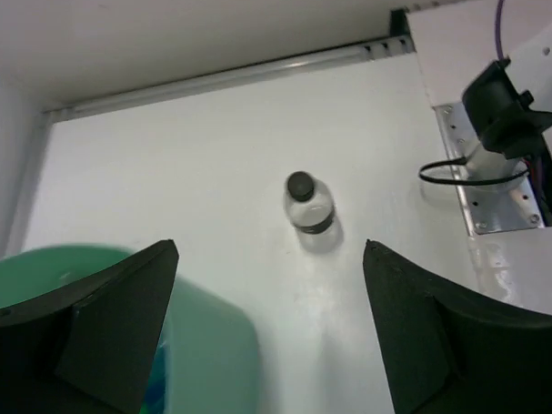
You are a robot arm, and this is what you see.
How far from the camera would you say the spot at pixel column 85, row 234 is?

Looks like 59.3 centimeters.

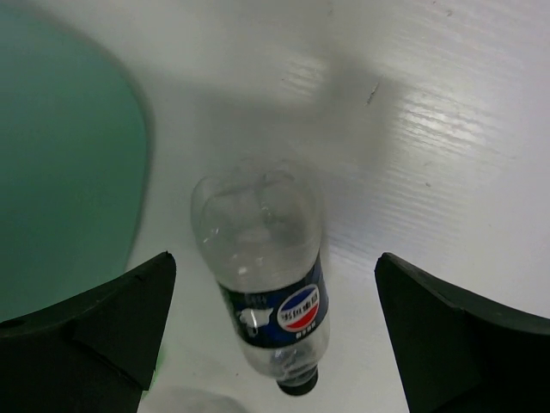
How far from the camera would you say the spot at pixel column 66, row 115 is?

Looks like 19.4 centimeters.

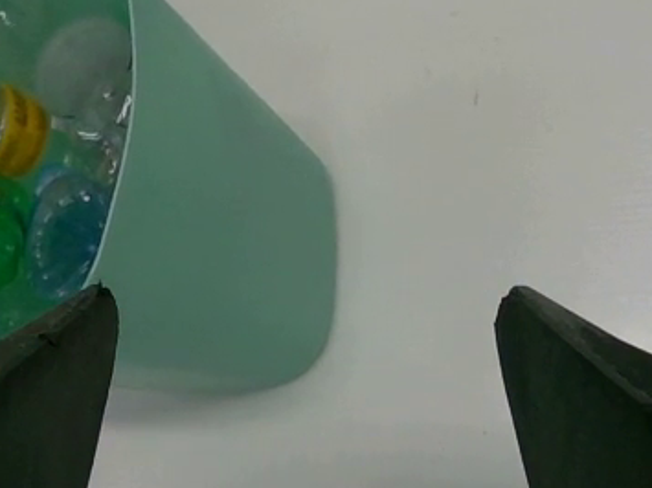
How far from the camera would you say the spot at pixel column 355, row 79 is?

Looks like 54.9 centimeters.

